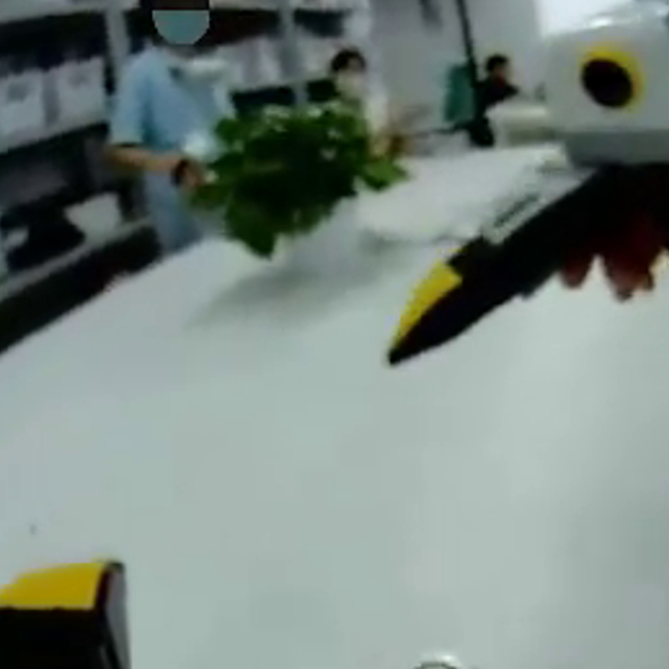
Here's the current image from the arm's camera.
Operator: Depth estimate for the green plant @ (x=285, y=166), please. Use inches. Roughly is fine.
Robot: 33in
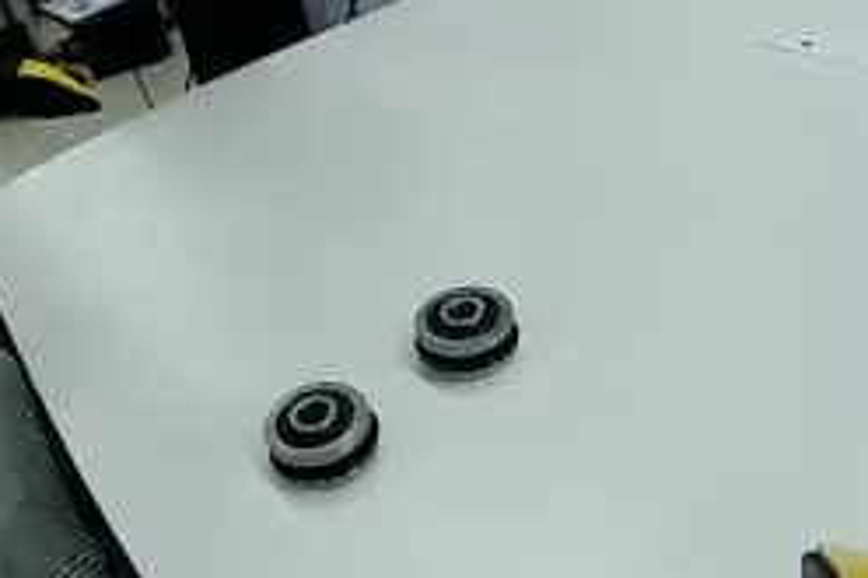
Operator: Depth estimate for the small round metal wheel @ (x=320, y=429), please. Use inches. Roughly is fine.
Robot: 11in
